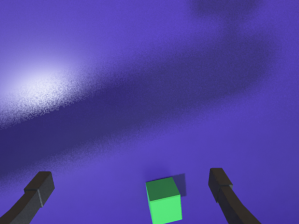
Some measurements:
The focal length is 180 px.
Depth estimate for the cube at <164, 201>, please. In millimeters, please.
Close to 257 millimeters.
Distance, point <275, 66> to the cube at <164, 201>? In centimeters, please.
Around 26.2 centimeters.
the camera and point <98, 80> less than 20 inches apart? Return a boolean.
true
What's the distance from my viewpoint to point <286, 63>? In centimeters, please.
I'd say 28.1 centimeters.
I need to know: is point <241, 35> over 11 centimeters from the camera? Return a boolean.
true
